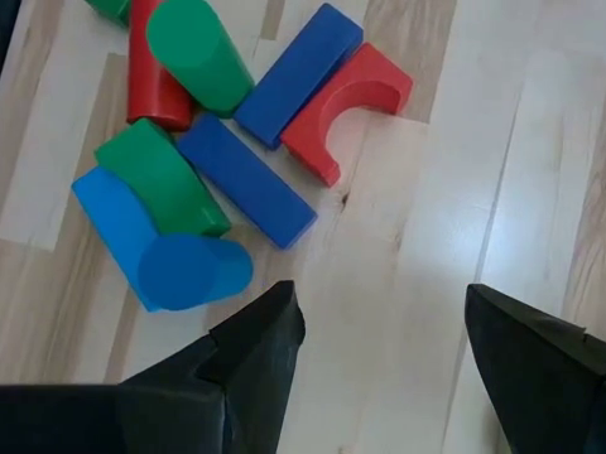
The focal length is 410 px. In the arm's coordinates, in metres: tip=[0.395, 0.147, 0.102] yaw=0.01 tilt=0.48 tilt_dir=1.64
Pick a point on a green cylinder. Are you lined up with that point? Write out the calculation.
Green cylinder: pixel (193, 49)
Spot straight below the gripper: (375, 291)
Error right in the image ~ -0.071 m
Error up in the image ~ 0.094 m
Image right, in the arm's axes = (cos(yaw), sin(yaw)) = (cos(0.01), sin(0.01)) = (1.000, 0.010)
Image up, in the arm's axes = (-sin(yaw), cos(yaw)) = (-0.010, 1.000)
Move = error right * image right + error up * image up = -0.071 * (1.000, 0.010) + 0.094 * (-0.010, 1.000) = (-0.072, 0.093) m
Target = tip + move = (0.395, 0.147) + (-0.072, 0.093) = (0.323, 0.240) m
Length of the move = sqrt((-0.072)**2 + 0.093**2) = 0.118 m
Lined up (within 0.02 m)? 0.118 >= 0.02, so no
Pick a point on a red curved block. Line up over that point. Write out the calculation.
Red curved block: pixel (370, 83)
Spot straight below the gripper: (375, 291)
Error right in the image ~ -0.003 m
Error up in the image ~ 0.095 m
Image right, in the arm's axes = (cos(yaw), sin(yaw)) = (cos(0.01), sin(0.01)) = (1.000, 0.010)
Image up, in the arm's axes = (-sin(yaw), cos(yaw)) = (-0.010, 1.000)
Move = error right * image right + error up * image up = -0.003 * (1.000, 0.010) + 0.095 * (-0.010, 1.000) = (-0.004, 0.095) m
Target = tip + move = (0.395, 0.147) + (-0.004, 0.095) = (0.391, 0.242) m
Length of the move = sqrt((-0.004)**2 + 0.095**2) = 0.095 m
Lined up to begin with (within 0.02 m)? 0.095 >= 0.02, so no
